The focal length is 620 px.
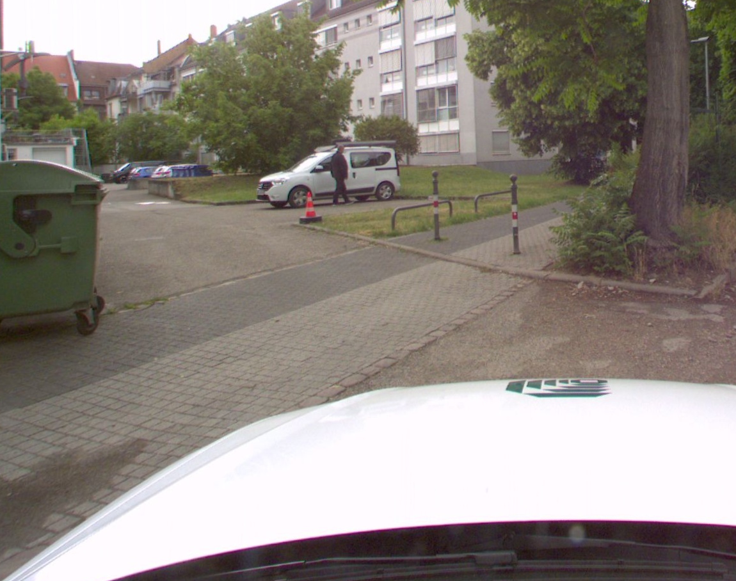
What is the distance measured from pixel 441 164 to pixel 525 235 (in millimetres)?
31472

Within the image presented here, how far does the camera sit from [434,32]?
128 ft

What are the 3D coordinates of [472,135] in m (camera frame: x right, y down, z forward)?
(6.25, -9.12, 37.44)

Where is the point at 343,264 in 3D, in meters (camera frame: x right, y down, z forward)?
(-0.26, -0.34, 8.66)

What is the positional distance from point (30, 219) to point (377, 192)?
15.2 metres

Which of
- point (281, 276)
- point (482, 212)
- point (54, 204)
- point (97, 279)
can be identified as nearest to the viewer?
point (54, 204)

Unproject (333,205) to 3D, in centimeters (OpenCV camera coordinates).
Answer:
(-90, -244, 1908)

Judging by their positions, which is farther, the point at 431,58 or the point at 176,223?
the point at 431,58

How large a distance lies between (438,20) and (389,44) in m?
5.61

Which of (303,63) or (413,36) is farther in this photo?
(413,36)

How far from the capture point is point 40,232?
594 centimetres

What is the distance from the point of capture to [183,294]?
7.78 m

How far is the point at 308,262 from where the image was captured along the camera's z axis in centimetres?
908

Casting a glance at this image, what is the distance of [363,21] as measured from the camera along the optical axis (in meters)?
45.6

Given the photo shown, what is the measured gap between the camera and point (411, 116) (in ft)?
139

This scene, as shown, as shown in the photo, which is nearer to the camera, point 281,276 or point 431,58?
point 281,276

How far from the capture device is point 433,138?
40699 mm

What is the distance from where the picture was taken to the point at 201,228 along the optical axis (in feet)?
46.7

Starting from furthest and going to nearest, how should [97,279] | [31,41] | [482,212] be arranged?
[31,41] → [482,212] → [97,279]

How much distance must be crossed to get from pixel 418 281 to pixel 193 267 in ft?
11.3

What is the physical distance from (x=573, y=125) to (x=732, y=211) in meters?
14.2

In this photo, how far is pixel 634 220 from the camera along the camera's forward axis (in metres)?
6.27

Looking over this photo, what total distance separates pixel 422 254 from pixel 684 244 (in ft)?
12.6
